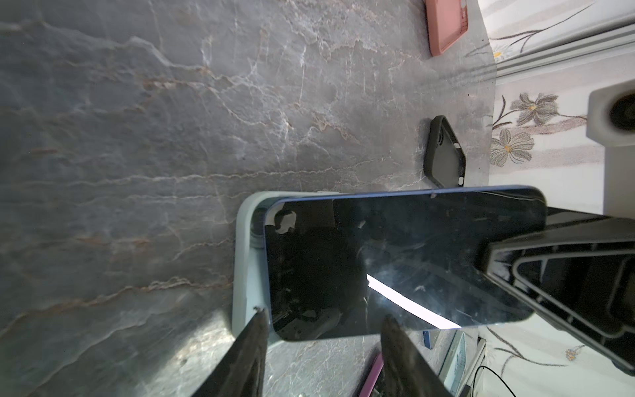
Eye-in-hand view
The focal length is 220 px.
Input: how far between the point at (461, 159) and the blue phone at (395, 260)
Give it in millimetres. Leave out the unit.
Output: 325
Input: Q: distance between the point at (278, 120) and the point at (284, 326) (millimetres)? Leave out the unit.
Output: 99
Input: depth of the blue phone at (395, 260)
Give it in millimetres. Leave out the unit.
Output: 114
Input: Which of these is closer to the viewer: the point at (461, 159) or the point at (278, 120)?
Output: point at (278, 120)
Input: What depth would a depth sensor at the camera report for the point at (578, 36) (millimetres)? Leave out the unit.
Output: 535
